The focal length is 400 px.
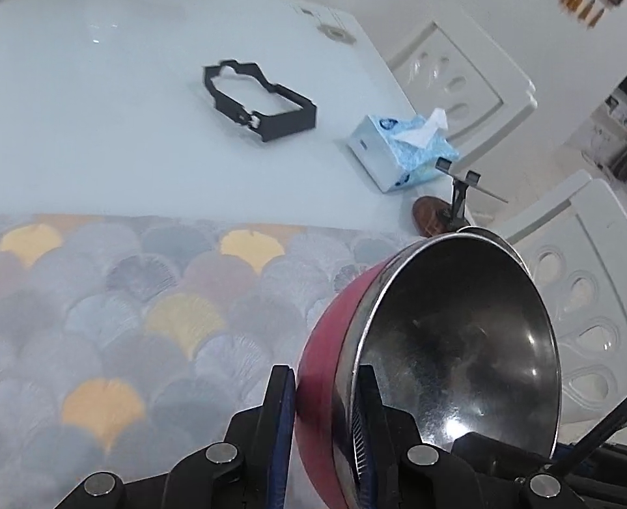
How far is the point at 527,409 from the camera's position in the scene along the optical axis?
0.15 meters

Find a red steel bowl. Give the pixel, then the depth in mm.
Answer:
(449,361), 172 mm

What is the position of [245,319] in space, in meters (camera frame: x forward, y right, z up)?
(0.301, -0.052, -0.050)

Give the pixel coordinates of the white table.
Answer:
[77, 114]

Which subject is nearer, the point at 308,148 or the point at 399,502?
the point at 399,502

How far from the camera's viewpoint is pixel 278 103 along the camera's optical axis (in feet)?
1.65

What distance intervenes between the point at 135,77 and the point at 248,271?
1.043 ft

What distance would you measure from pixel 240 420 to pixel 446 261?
10.4cm

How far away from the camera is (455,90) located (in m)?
0.67

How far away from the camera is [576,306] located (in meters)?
0.44

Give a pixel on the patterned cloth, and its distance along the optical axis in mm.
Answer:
(31,334), 228 mm

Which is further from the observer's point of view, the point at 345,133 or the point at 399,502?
the point at 345,133

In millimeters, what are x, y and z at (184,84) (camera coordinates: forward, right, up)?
(462, -165, 219)

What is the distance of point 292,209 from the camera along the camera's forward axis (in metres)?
0.40

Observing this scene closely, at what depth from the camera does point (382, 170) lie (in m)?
0.47

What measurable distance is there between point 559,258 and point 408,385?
0.42 metres

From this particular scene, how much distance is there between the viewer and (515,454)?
0.407 ft

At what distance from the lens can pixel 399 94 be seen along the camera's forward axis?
663 millimetres

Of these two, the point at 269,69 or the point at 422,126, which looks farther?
the point at 269,69

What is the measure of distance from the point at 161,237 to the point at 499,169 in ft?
4.87
